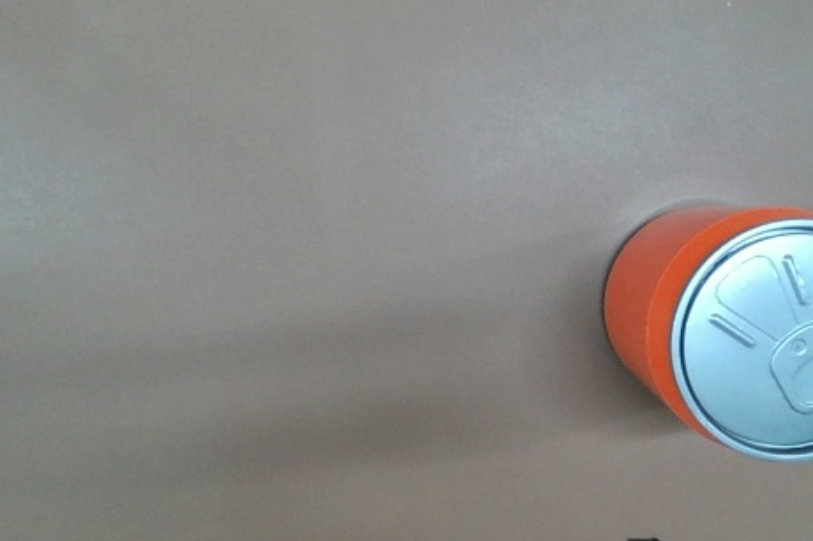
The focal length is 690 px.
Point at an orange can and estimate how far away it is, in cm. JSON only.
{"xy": [768, 321], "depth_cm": 45.2}
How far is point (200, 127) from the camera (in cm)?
63.8
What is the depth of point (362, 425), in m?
0.677
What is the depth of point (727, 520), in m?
0.682
